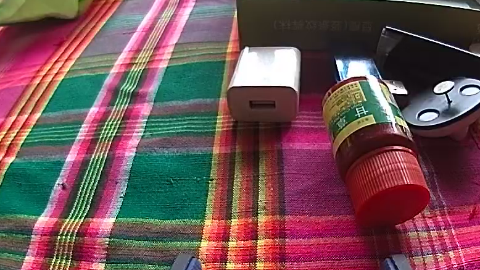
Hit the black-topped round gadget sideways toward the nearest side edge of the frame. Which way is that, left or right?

Right.

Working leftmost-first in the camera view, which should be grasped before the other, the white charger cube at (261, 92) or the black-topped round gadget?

The white charger cube.

